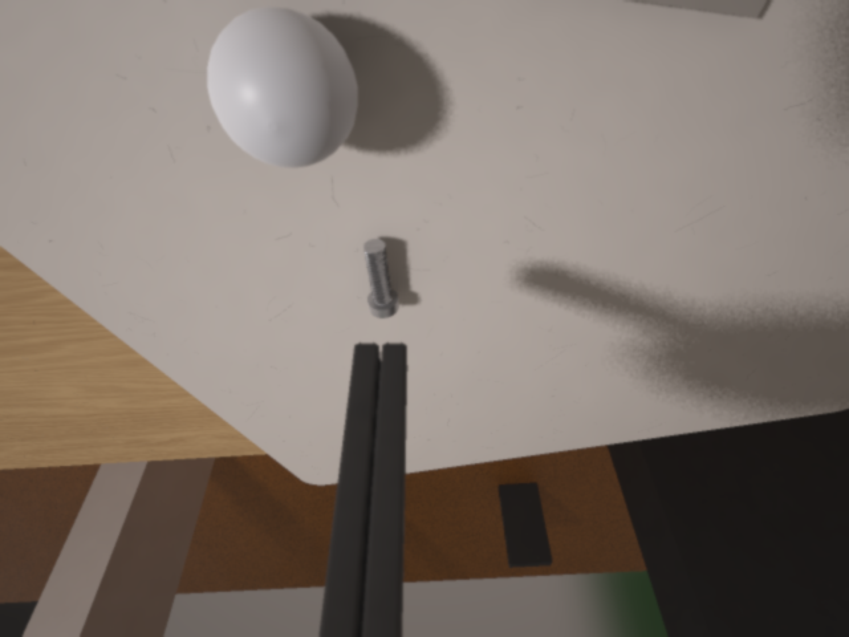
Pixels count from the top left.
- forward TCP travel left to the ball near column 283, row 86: 2.3 cm
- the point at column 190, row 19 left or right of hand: left
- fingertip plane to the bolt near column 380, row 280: 4.7 cm
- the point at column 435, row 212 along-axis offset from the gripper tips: 5.6 cm
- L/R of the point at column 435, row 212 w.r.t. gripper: right
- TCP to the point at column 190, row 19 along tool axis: 5.4 cm
